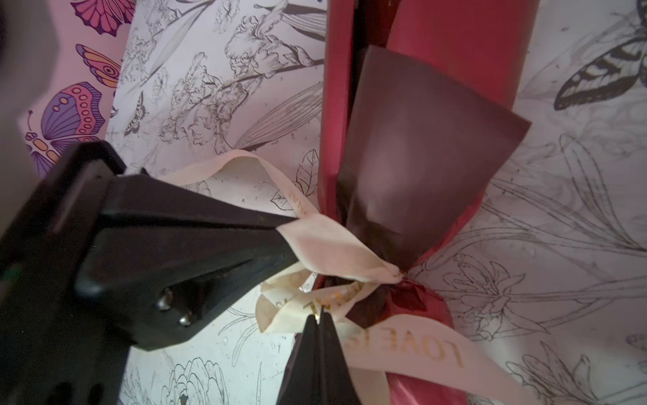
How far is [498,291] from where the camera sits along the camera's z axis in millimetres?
135

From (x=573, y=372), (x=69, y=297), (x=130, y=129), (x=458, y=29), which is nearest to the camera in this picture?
(x=69, y=297)

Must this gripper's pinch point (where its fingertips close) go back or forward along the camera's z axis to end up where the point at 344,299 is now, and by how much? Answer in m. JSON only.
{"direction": "forward", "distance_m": 0.022}

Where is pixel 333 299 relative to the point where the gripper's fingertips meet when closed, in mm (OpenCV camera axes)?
(9, -1, 23)

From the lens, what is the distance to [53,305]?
0.062 meters

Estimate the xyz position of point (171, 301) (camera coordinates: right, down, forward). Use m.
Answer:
(-0.058, 0.039, 0.090)

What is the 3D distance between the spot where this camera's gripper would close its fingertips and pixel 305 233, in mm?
36

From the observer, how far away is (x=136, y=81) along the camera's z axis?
0.452 m

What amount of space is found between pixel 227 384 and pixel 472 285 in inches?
9.44

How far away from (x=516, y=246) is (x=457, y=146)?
87 millimetres

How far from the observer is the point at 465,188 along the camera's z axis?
95 millimetres

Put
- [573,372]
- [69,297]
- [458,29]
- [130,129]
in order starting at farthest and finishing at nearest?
[130,129] > [573,372] > [458,29] > [69,297]

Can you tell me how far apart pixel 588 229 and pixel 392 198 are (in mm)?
110

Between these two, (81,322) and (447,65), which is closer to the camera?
(81,322)

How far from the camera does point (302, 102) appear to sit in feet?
0.756

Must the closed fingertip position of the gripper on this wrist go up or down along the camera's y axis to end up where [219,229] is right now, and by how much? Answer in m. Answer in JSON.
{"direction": "up", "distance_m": 0.039}

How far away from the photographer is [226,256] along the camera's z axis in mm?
87

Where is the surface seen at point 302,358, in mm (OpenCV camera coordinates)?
(-5, 46, 70)

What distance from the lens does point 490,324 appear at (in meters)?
0.134

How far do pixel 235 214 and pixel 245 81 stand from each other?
0.238 meters

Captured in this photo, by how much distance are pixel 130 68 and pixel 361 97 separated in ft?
1.931

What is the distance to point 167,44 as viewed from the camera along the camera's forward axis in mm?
405

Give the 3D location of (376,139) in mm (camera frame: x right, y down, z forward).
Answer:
(27, -25, 106)

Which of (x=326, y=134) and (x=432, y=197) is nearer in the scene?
(x=432, y=197)

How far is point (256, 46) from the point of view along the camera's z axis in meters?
0.280

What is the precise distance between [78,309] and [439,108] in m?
0.139
